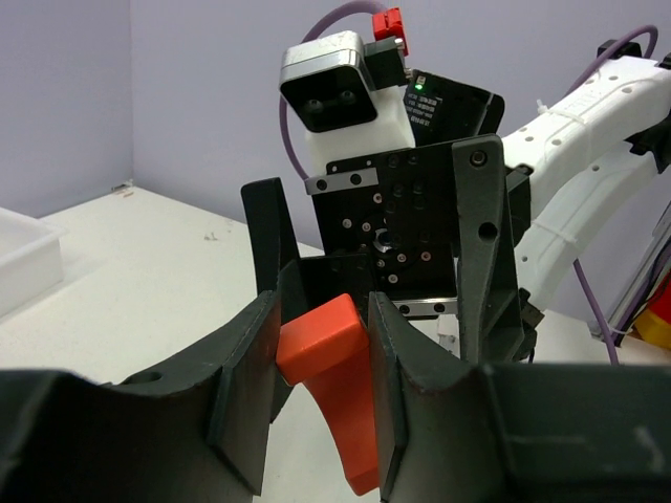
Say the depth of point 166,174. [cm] That's 88.9 centimeters.
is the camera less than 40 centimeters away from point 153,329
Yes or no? no
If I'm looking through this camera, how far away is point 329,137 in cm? 21.8 centimeters, roughly.
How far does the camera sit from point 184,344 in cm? It's roughly 50.9 centimeters from the lens.
